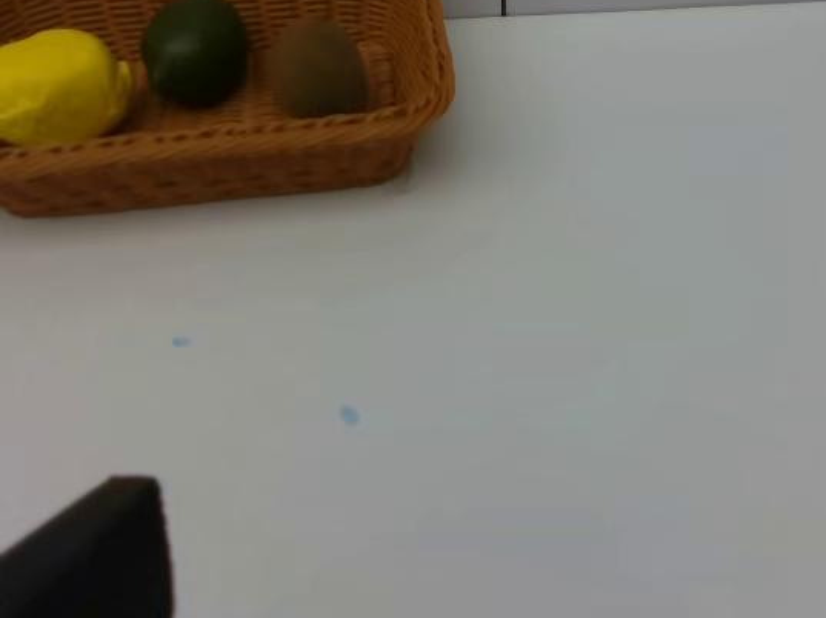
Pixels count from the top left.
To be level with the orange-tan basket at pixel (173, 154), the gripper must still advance 37 cm.
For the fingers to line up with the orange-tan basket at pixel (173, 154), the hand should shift 17 cm to the left.
